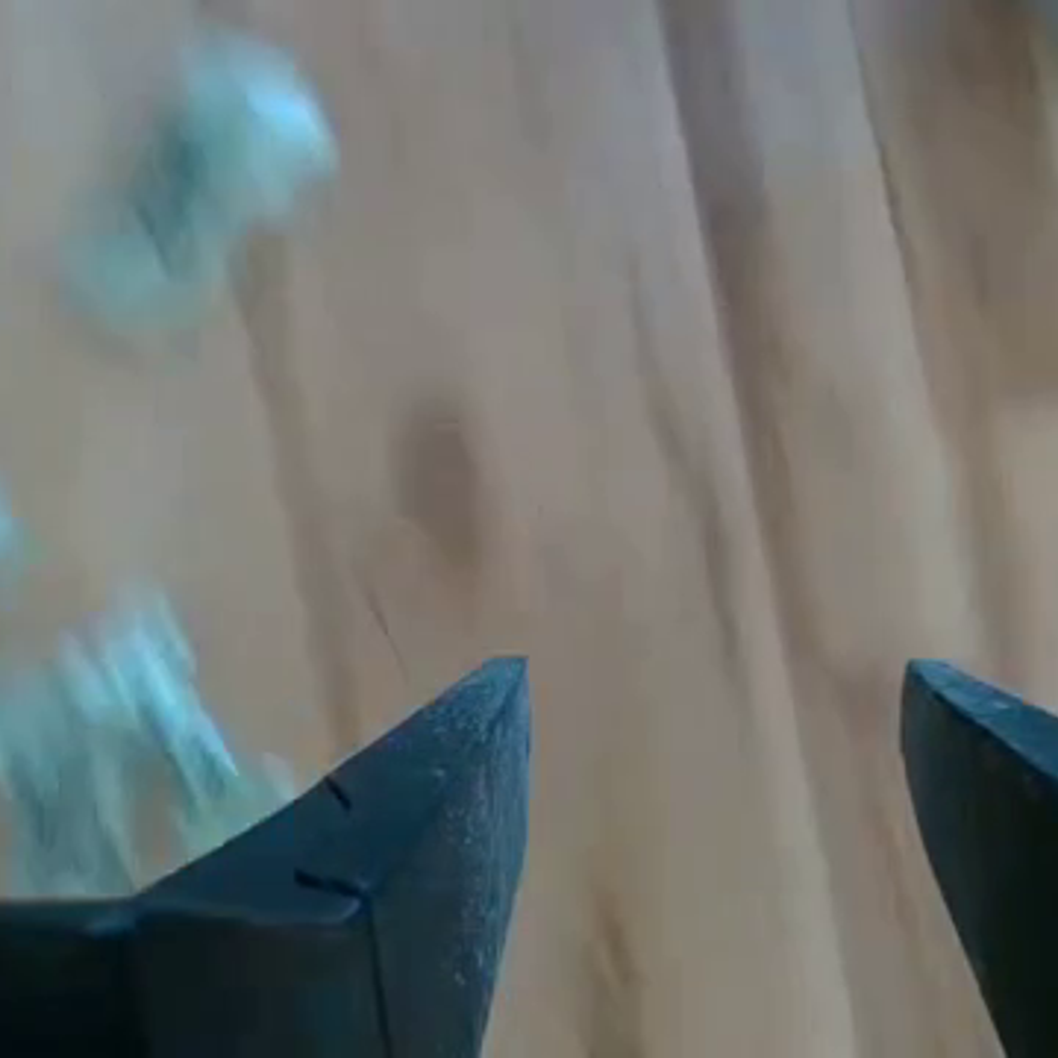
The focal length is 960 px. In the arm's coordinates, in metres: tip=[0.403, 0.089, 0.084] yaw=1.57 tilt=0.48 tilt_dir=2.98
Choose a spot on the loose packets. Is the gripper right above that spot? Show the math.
Loose packets: pixel (69, 733)
Going straight down, the gripper lands at: (645, 668)
Offset right in the picture ≈ -0.113 m
Offset up in the picture ≈ -0.013 m
Picture right, in the arm's axes = (cos(yaw), sin(yaw)) = (cos(1.57), sin(1.57)) = (0.001, 1.000)
Picture up, in the arm's axes = (-sin(yaw), cos(yaw)) = (-1.000, 0.001)
Move = offset right × picture right + offset up × picture up = -0.113 × (0.001, 1.000) + (-0.013) × (-1.000, 0.001) = (0.013, -0.113) m
Target = tip + move = (0.403, 0.089) + (0.013, -0.113) = (0.416, -0.024) m
Distance to move = √(0.013² + (-0.113)²) = 0.114 m
Lined up (within 0.02 m)? 0.114 ≥ 0.02, so no
